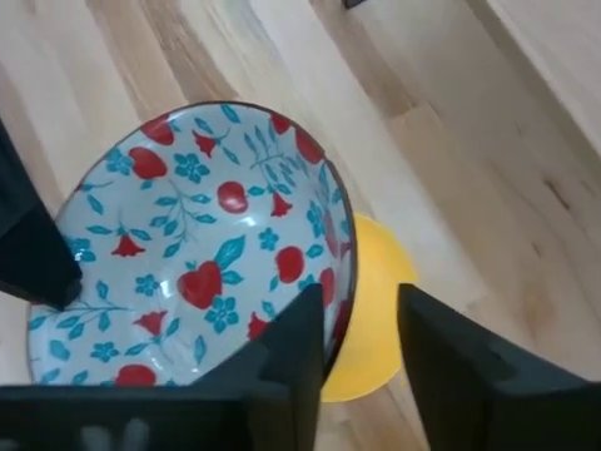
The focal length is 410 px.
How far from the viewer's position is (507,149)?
11.77 inches

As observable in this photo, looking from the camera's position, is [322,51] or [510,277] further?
[322,51]

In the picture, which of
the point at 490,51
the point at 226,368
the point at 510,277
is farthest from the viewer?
the point at 490,51

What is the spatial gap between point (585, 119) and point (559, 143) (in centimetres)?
16.5

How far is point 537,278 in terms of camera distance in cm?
27.9

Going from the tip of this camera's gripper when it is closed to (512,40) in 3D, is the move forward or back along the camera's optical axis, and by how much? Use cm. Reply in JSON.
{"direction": "forward", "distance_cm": 5.6}

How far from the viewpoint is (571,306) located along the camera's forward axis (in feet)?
0.893

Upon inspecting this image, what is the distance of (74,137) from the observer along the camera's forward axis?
0.361 metres

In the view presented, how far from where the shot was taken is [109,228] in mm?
153

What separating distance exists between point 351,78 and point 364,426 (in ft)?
0.869

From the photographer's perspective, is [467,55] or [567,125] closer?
[567,125]

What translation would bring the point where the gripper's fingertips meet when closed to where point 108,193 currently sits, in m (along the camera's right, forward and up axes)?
(-0.086, 0.043, 0.031)

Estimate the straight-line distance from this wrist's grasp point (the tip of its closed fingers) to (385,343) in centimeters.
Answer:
17.6

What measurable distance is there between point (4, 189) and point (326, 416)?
0.238 m

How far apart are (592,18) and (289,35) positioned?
0.239m

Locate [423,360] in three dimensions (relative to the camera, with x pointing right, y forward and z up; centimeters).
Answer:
(2.6, 8.3, -2.8)

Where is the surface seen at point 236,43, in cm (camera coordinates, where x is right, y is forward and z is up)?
(-5.5, 35.3, 15.6)

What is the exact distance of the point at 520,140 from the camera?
298 millimetres

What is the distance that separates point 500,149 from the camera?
11.81 inches

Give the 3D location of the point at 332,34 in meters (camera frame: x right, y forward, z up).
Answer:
(0.027, 0.340, 0.160)

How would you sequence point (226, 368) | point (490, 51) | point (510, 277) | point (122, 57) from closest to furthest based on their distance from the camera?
point (226, 368) < point (510, 277) < point (490, 51) < point (122, 57)

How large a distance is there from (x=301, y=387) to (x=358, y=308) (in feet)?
0.769

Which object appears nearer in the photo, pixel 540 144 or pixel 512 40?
pixel 512 40

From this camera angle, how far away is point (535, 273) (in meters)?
0.280

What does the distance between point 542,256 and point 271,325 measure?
26.9cm

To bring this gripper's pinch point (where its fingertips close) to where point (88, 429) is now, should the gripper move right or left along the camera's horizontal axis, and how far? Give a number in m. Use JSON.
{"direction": "left", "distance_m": 0.036}

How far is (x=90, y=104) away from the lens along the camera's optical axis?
14.37 inches
